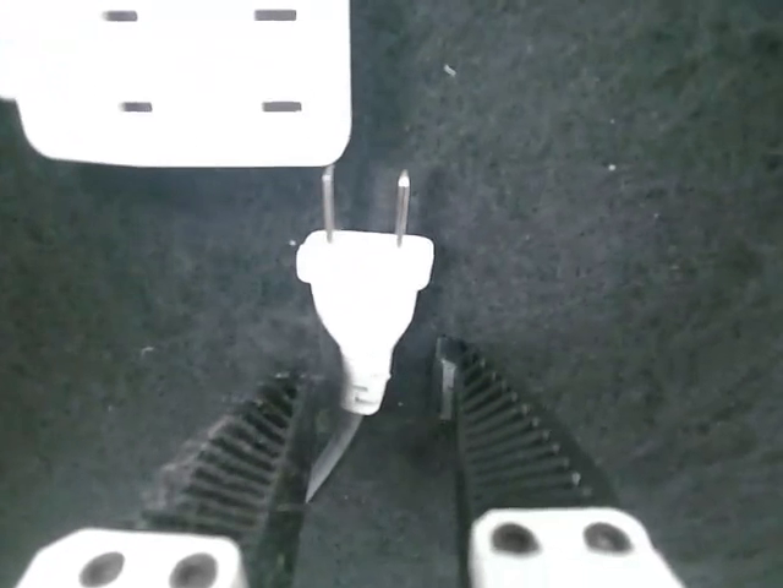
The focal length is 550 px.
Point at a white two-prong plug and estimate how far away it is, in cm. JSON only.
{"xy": [365, 278], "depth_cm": 10.2}
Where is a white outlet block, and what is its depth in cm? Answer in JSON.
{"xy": [124, 82], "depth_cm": 8.3}
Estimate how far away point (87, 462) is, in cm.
13.2
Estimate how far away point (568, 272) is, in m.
0.111
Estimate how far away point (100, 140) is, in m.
0.087
